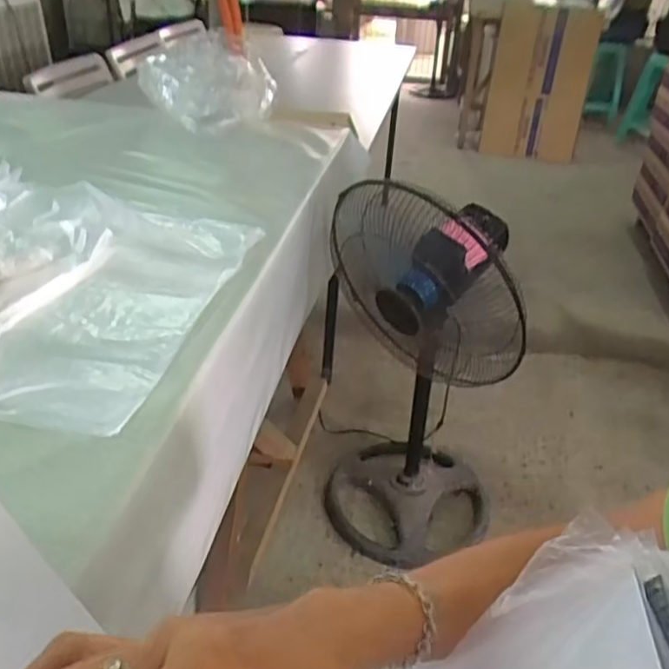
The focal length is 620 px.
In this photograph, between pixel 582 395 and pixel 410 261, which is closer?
pixel 410 261

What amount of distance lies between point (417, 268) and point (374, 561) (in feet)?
2.189

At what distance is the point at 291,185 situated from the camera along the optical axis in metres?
1.160

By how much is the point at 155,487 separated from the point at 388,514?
960mm

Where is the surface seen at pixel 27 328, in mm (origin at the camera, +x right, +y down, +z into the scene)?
(-301, -5, 615)

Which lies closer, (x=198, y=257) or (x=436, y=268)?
(x=198, y=257)

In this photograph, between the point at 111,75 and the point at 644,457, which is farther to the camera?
the point at 111,75

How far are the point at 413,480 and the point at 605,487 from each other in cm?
48.2

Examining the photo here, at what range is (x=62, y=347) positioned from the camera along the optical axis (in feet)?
1.955

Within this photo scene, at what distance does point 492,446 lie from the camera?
1.595 m

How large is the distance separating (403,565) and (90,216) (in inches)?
36.44

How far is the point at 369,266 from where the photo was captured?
1.029 meters

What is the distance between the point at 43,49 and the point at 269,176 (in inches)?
56.38

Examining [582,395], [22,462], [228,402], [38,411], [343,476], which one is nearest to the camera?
[22,462]

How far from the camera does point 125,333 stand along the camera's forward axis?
2.023 ft

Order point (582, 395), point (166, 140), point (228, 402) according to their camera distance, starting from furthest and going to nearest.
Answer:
point (582, 395), point (166, 140), point (228, 402)

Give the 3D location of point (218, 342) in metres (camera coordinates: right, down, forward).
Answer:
(-0.120, 0.009, 0.647)

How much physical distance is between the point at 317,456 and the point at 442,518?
34.1cm

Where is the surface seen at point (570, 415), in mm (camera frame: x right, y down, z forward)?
(647, 223, 1692)

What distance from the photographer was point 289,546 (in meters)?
1.338

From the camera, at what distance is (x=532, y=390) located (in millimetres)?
1748

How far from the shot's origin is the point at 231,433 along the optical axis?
679mm

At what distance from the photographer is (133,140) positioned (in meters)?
1.194
